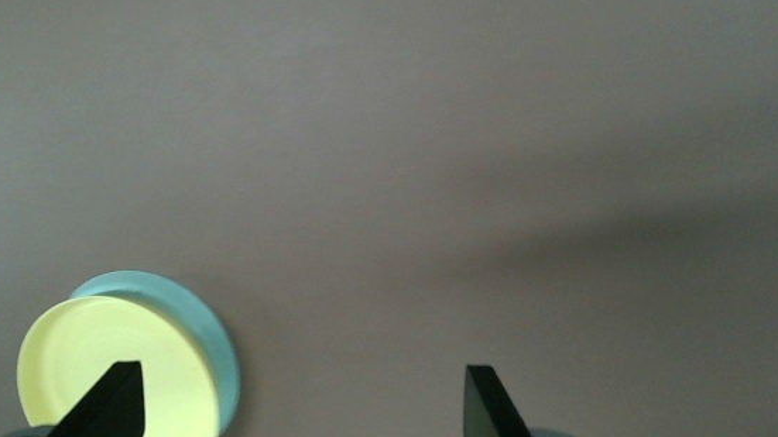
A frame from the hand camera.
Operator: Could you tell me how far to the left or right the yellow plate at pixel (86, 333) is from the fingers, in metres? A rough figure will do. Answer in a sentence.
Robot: Lining my fingers up with the yellow plate at pixel (86, 333) takes a sideways move of 0.21 m left.
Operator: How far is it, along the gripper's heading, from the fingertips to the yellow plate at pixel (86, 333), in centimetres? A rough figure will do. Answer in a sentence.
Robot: Depth-wise, along the approach, the yellow plate at pixel (86, 333) lies in front of the fingers by 29 cm.
